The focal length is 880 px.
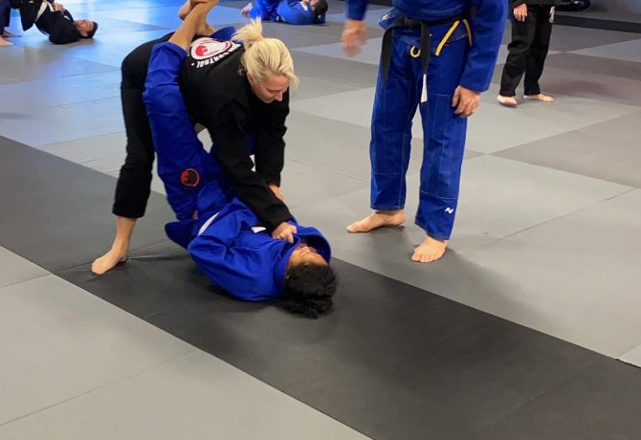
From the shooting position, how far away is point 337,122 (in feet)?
21.1

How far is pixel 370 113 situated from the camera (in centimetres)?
671

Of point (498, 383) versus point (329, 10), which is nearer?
point (498, 383)

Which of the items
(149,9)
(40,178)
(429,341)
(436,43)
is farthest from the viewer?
(149,9)

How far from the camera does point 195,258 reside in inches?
140

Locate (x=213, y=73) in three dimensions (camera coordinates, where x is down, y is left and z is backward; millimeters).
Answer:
(-587, 426, -3513)

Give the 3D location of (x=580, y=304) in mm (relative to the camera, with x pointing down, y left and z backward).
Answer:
(349, -1069, -3635)

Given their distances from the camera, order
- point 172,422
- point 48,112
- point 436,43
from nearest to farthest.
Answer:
point 172,422
point 436,43
point 48,112

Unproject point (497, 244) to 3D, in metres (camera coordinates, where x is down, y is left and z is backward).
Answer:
(0.12, -0.86, -4.26)

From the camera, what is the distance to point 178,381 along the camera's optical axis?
297 centimetres

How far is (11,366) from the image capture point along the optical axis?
3.02 meters

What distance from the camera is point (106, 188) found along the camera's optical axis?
15.9 ft

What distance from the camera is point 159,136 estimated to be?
142 inches

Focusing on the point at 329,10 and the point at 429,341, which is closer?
the point at 429,341

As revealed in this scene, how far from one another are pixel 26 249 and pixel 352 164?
2.17m

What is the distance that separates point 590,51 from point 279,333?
24.2ft

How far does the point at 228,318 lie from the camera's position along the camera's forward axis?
3.42m

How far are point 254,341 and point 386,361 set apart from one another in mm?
498

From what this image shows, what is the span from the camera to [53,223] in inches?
171

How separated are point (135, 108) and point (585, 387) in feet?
6.93

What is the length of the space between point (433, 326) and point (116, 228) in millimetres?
1731

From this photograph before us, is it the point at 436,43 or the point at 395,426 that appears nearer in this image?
the point at 395,426

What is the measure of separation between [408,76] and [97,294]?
1.70 meters
